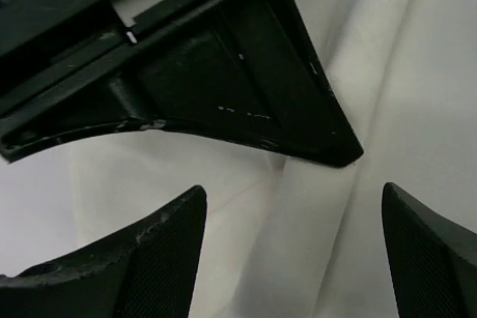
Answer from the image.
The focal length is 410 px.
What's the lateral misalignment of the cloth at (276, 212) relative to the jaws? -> It's 0.7 cm left.
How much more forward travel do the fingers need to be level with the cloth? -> 0.9 cm.
